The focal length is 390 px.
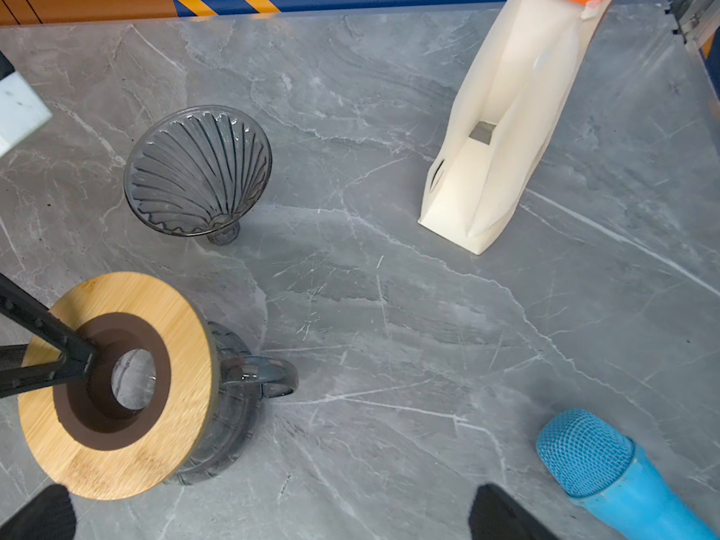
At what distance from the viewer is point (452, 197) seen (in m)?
0.330

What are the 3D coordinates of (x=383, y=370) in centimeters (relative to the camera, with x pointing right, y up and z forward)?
(1.4, -7.2, 30.6)

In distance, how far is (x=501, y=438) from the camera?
0.296 m

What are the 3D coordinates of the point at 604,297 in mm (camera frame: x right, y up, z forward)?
(179, -20, 345)

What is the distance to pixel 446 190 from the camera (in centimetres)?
32.8

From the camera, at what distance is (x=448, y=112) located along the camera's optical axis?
0.414 m

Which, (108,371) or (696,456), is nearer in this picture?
(108,371)

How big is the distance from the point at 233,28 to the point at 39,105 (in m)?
0.372

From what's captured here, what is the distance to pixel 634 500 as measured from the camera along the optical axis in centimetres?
24.6

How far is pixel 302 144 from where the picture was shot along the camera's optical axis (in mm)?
389

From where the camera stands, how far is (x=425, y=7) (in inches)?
19.00

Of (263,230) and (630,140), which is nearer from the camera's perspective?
(263,230)

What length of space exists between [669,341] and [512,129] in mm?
184

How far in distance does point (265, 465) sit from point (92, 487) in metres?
0.133

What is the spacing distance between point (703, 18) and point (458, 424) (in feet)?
1.623

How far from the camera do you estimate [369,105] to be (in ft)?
1.352

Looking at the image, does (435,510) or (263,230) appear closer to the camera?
(435,510)
